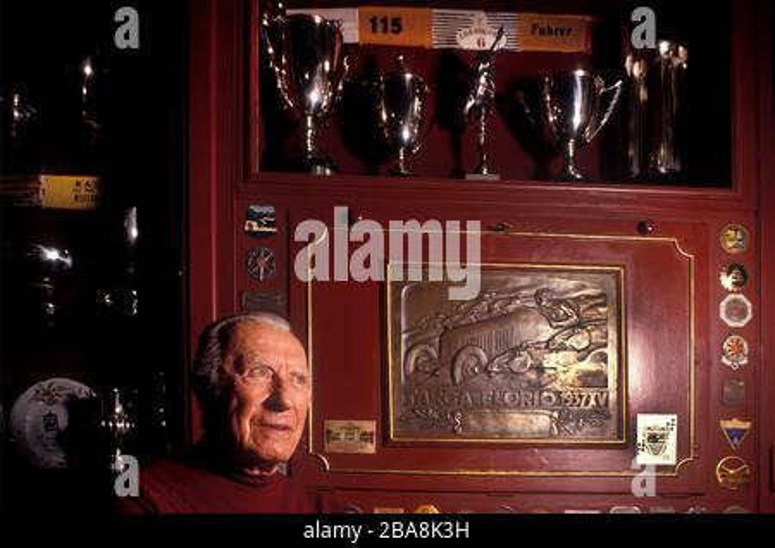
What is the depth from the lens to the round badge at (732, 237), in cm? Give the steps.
Opposite edges: (734, 223), (734, 254)
Physical span across the line of sight ≈ 5.8 cm
Span in the image = 254 - 223 = 31 px
Focal length ≈ 1890 px
Depth = focal length * physical span / span in the image = 1890 * 5.8 / 31 = 353.6 cm
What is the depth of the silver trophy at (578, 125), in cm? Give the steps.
Opposite edges: (579, 68), (579, 180)
Physical span across the line of sight ≈ 22.2 cm
Span in the image = 180 - 68 = 112 px
Depth = focal length * physical span / span in the image = 1890 * 22.2 / 112 = 374.6 cm
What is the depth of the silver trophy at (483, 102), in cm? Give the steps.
Opposite edges: (499, 26), (492, 179)
Physical span across the line of sight ≈ 30.2 cm
Span in the image = sqrt((499 - 492)^2 + (179 - 26)^2) = 153 px
Depth = focal length * physical span / span in the image = 1890 * 30.2 / 153 = 373.1 cm
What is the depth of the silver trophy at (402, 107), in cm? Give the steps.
Opposite edges: (402, 54), (402, 175)
Physical span across the line of sight ≈ 23.7 cm
Span in the image = 175 - 54 = 121 px
Depth = focal length * physical span / span in the image = 1890 * 23.7 / 121 = 370.2 cm
